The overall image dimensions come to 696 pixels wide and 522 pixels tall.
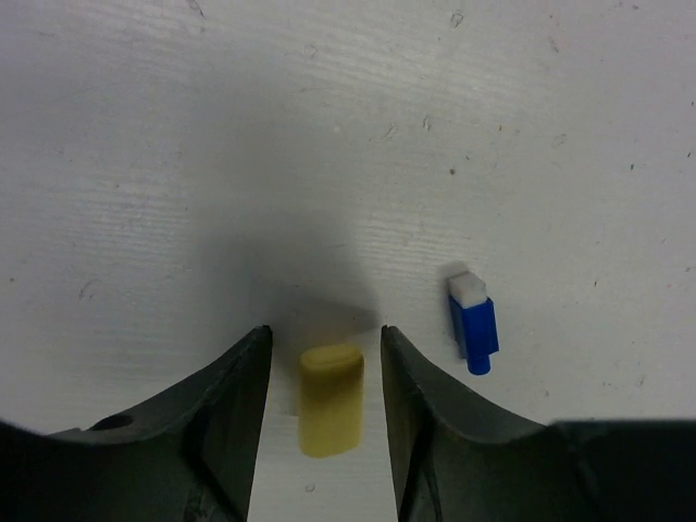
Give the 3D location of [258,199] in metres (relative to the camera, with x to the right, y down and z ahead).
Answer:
(-0.030, -0.020, 0.132)

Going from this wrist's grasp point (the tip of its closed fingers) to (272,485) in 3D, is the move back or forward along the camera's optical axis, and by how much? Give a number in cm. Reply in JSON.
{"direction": "forward", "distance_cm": 2.7}

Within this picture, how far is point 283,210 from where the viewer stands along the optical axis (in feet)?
0.444

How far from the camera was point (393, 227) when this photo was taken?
0.144 metres

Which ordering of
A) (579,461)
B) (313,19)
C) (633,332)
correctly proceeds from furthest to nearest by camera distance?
(633,332) > (313,19) > (579,461)

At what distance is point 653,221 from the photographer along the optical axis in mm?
164

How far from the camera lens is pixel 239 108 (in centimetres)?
12.2

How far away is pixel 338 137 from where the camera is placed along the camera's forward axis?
0.427 ft

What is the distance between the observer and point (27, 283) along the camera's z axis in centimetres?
12.8

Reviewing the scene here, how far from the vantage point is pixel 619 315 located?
7.02 inches

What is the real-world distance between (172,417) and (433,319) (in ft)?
0.351

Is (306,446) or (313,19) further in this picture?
(306,446)

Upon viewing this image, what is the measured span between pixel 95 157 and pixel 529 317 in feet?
0.527

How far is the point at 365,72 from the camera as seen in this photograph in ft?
0.409

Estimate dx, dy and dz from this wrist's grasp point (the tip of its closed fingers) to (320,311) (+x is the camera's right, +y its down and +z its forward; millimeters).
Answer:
(-4, -8, 2)

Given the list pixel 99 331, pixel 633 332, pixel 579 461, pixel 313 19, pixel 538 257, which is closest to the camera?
pixel 579 461

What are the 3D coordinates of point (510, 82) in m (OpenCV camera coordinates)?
(0.050, -0.058, 0.134)

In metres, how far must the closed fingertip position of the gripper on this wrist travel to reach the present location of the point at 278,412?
0.042

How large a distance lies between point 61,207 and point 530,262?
0.516ft

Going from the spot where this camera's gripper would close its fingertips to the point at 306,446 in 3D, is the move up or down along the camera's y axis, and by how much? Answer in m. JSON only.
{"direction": "down", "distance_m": 0.042}

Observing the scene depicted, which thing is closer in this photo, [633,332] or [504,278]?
[504,278]

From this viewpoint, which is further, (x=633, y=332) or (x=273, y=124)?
(x=633, y=332)

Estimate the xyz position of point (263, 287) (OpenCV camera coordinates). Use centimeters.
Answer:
(-3.1, 0.8, 14.3)

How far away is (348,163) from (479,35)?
0.055 meters

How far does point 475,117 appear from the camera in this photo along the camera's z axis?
136 millimetres

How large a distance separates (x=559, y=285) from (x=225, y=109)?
0.449ft
